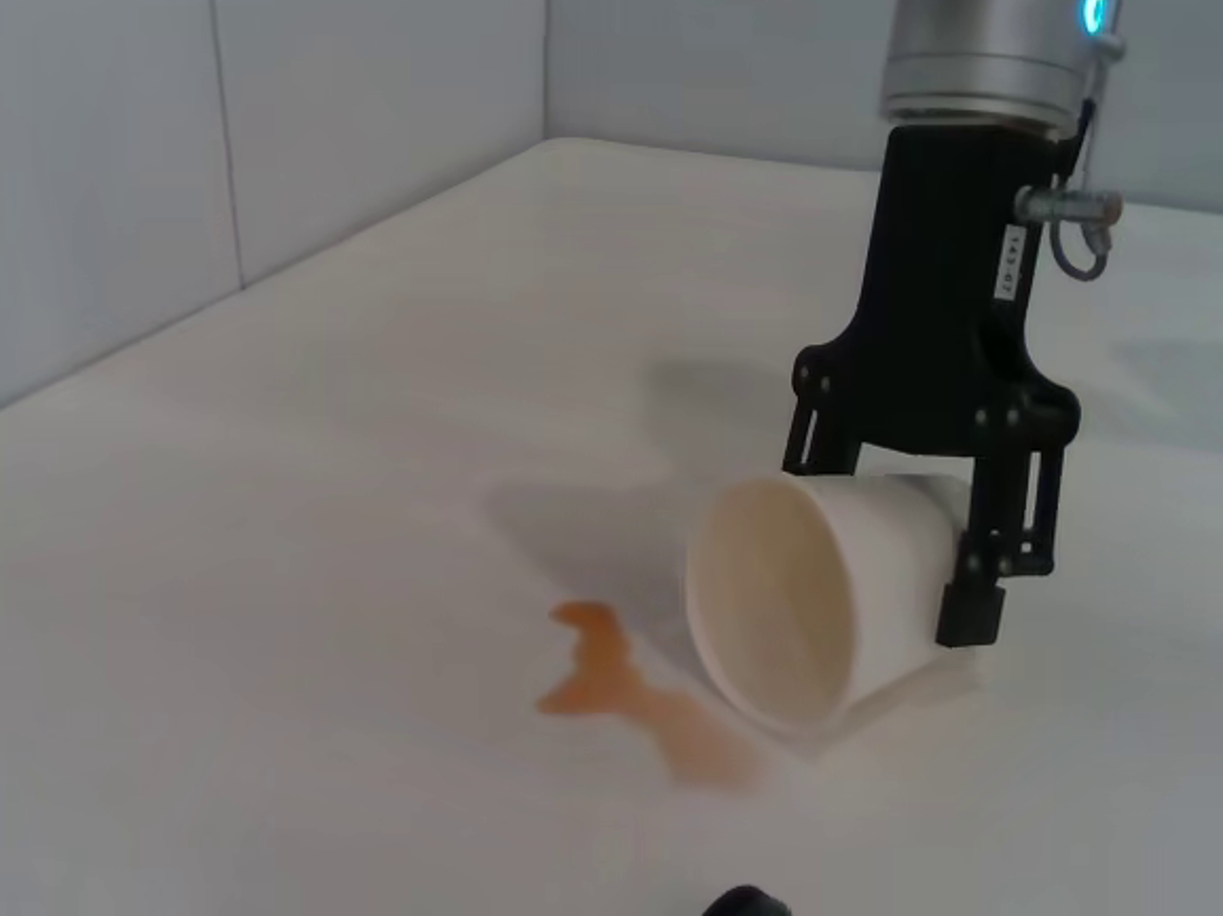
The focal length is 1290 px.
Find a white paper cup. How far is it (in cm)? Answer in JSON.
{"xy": [815, 601], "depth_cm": 36.7}
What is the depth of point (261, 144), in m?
0.665
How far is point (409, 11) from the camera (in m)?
0.765
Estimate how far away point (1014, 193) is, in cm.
35.2
